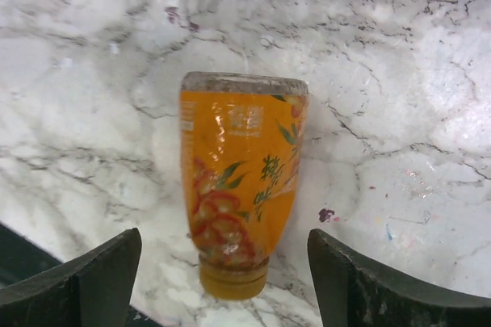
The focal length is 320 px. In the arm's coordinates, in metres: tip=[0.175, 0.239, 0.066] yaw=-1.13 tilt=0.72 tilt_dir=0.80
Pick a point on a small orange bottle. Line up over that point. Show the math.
Small orange bottle: pixel (242, 121)
Going straight down, the gripper lands at: (222, 237)
Error right in the image ≈ 0.013 m
Error up in the image ≈ 0.053 m
Image right, in the arm's axes = (cos(yaw), sin(yaw)) = (cos(-1.13), sin(-1.13)) = (0.427, -0.904)
Image up, in the arm's axes = (-sin(yaw), cos(yaw)) = (0.904, 0.427)
Move = error right * image right + error up * image up = 0.013 * (0.427, -0.904) + 0.053 * (0.904, 0.427) = (0.053, 0.011) m
New position = tip + move = (0.175, 0.239) + (0.053, 0.011) = (0.228, 0.250) m
Length of the move = sqrt(0.053^2 + 0.011^2) = 0.054 m
Lined up to begin with (within 0.02 m)? 0.054 >= 0.02, so no
